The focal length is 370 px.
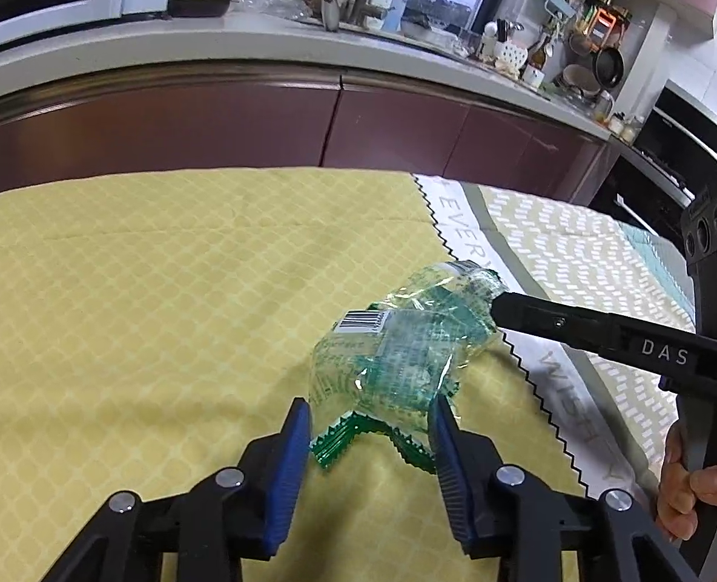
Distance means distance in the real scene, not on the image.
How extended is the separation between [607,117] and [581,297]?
194.5 centimetres

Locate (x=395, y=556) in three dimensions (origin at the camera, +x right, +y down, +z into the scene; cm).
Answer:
(1.3, 9.8, 11.2)

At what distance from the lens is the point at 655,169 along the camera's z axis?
1211 mm

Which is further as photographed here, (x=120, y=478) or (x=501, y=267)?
(x=501, y=267)

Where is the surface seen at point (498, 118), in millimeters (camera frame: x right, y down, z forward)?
(334, -422, 789)

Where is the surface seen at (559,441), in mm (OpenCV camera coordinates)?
(109, 80, 170)

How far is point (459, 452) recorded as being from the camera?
0.279 feet

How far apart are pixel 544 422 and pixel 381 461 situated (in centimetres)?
10.0

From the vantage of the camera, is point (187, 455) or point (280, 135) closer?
point (187, 455)

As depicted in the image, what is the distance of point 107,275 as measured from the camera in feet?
0.538

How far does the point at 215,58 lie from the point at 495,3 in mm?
1617

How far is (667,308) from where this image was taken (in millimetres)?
338

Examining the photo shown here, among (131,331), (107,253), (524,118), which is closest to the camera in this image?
(131,331)

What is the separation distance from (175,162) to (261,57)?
188mm

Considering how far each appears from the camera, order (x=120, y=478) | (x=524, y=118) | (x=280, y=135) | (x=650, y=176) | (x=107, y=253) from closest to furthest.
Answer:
(x=120, y=478), (x=107, y=253), (x=280, y=135), (x=524, y=118), (x=650, y=176)

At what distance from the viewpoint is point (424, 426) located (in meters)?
0.117

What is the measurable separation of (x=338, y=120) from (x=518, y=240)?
1.290 feet

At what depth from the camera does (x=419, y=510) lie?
12.8cm

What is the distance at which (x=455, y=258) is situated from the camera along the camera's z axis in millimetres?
260

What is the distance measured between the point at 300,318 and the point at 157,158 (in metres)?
0.409

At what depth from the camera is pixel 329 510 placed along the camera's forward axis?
120 millimetres

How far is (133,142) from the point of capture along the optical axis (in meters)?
0.400

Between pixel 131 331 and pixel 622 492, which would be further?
pixel 131 331
